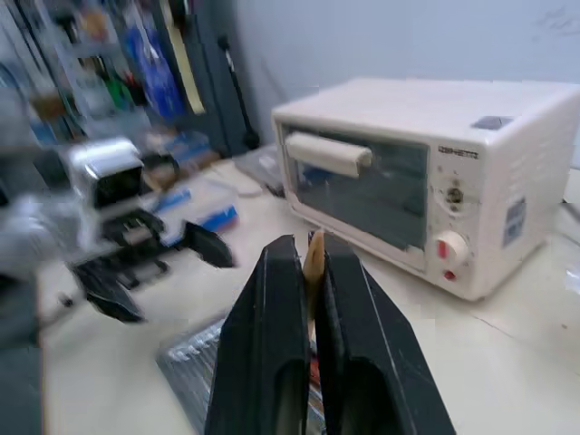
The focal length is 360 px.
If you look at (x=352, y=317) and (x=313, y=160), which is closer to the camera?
(x=352, y=317)

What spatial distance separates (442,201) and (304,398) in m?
0.324

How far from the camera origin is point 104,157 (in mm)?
288

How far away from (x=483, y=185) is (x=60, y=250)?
418 millimetres

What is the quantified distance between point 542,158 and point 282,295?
394 millimetres

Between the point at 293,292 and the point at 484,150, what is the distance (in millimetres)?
288

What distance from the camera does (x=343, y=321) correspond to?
64mm

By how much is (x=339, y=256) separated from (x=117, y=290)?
256 mm

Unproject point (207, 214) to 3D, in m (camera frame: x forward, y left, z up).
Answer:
(0.723, 0.151, 0.005)

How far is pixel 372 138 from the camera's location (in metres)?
0.396

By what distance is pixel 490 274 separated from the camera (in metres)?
0.371

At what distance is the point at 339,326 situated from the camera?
63 millimetres

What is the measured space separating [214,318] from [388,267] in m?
0.235

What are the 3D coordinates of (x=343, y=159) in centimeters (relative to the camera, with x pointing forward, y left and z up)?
(39.6, -6.9, 6.3)

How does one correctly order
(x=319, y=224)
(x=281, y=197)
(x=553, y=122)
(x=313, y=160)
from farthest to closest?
(x=281, y=197), (x=319, y=224), (x=313, y=160), (x=553, y=122)

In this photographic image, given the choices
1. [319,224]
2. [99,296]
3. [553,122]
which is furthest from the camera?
[319,224]

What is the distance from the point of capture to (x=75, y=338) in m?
0.458

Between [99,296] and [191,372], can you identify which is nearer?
[99,296]

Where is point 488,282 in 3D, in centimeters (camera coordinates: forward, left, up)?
(37.5, -22.0, -7.0)

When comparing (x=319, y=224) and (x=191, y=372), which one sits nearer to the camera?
(x=191, y=372)

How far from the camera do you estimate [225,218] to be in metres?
0.592

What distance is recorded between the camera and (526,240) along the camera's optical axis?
0.396 meters

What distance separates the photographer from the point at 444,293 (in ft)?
1.367
